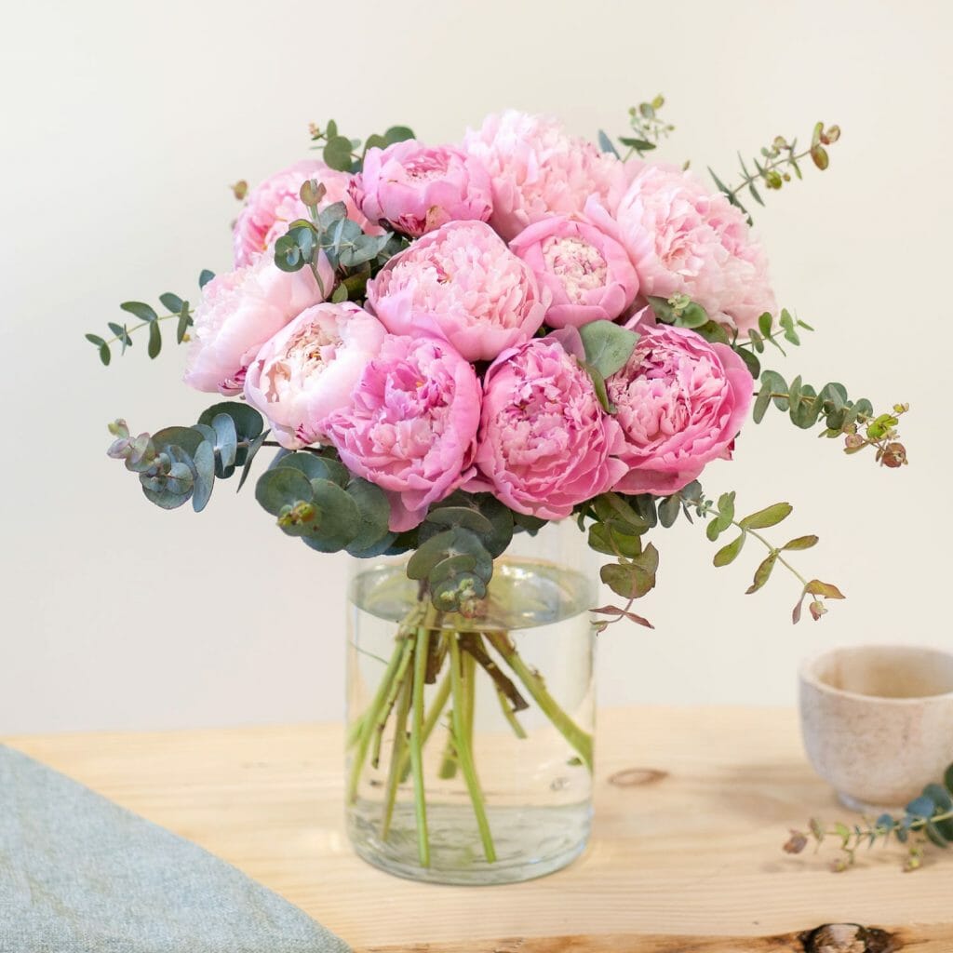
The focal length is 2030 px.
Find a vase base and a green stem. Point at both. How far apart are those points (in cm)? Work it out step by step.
Vase base: pixel (464, 848), depth ≈ 113.8 cm
Green stem: pixel (420, 745), depth ≈ 112.9 cm
Difference across the image ≈ 6.4 cm
Depth difference = 113.8 - 112.9 = 0.9 cm
Straight-line distance = sqrt(difference across the image^2 + depth difference^2) = sqrt(6.4^2 + 0.9^2) = 6.5 cm
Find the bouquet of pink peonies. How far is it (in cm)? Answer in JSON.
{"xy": [488, 381], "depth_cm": 98.6}
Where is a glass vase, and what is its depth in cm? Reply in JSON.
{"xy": [472, 718], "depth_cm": 113.1}
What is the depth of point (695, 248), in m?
1.023
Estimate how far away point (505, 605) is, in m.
1.137
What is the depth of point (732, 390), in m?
1.011
